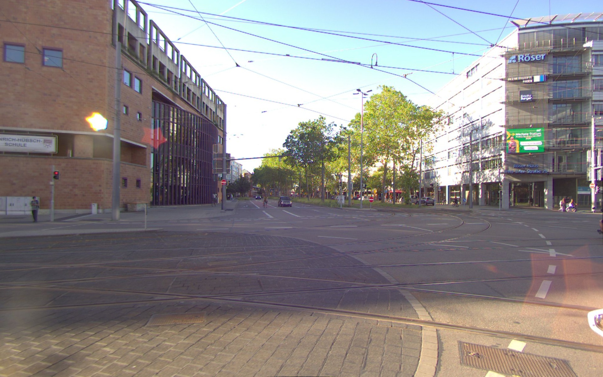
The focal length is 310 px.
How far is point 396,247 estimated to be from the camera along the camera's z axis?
354 inches

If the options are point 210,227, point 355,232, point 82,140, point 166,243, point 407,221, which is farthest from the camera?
point 82,140

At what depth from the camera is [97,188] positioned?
2607cm

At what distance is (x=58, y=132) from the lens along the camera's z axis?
86.0 ft

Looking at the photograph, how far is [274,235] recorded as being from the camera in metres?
11.3

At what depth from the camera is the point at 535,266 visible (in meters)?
6.77

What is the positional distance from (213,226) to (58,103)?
2147cm

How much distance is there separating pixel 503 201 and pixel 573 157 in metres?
11.2

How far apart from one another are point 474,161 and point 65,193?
2214 inches

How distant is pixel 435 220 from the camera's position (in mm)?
18940

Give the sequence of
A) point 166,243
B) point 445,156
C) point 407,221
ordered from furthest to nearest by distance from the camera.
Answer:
point 445,156 > point 407,221 > point 166,243

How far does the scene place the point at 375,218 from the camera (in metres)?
19.7

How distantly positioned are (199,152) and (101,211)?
733 inches

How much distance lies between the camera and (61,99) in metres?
25.4

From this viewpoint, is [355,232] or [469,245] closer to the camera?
[469,245]

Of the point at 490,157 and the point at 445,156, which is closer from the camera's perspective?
the point at 490,157

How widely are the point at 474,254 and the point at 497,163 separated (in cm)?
4618

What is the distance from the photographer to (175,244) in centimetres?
901

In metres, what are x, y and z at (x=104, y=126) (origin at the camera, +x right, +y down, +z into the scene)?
(-16.97, -5.27, 26.31)

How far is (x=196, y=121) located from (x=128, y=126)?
11.9 meters

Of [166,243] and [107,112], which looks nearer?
[166,243]

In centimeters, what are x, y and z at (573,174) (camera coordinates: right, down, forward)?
(3832, -224, 4395)

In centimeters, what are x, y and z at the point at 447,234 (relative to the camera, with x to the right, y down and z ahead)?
(561, 165, 1209)
